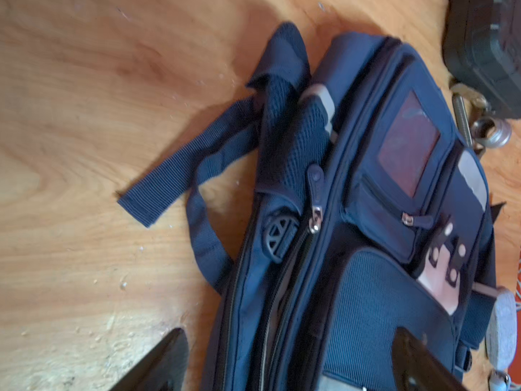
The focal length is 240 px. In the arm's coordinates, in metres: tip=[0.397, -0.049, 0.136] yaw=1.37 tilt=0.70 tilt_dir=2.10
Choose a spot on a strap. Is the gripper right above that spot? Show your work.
Strap: pixel (176, 181)
Spot straight below the gripper: (208, 270)
Gap right in the image ~ -0.022 m
Gap up in the image ~ 0.063 m
Image right, in the arm's axes = (cos(yaw), sin(yaw)) = (cos(1.37), sin(1.37)) = (0.199, 0.980)
Image up, in the arm's axes = (-sin(yaw), cos(yaw)) = (-0.980, 0.199)
Move = gap right * image right + gap up * image up = -0.022 * (0.199, 0.980) + 0.063 * (-0.980, 0.199) = (-0.066, -0.009) m
New position = tip + move = (0.397, -0.049) + (-0.066, -0.009) = (0.331, -0.058) m
Distance to move = sqrt((-0.066)**2 + (-0.009)**2) = 0.067 m
Lined up (within 0.02 m)? 0.067 >= 0.02, so no
